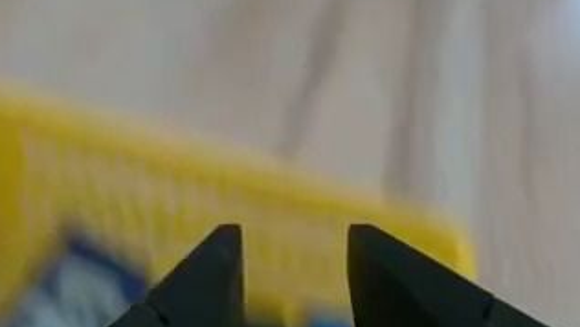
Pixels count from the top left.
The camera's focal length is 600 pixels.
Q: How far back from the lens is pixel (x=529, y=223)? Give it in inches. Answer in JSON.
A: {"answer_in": 11.1}
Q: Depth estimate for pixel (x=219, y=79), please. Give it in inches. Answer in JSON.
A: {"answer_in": 10.6}
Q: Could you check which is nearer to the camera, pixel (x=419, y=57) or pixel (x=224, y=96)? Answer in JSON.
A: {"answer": "pixel (x=224, y=96)"}
